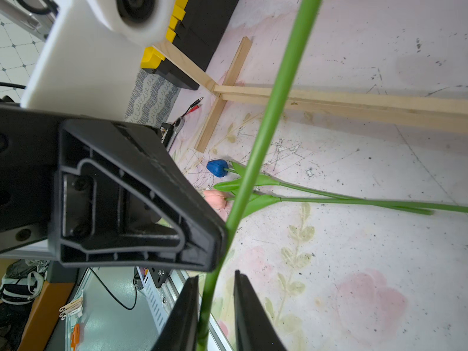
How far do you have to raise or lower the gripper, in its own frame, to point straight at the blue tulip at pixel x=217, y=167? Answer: 7.4 cm down
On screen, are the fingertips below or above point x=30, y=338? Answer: above
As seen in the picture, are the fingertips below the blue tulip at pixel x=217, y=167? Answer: yes
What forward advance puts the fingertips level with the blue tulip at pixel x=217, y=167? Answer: 28.6 cm
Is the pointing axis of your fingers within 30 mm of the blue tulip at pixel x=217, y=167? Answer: no
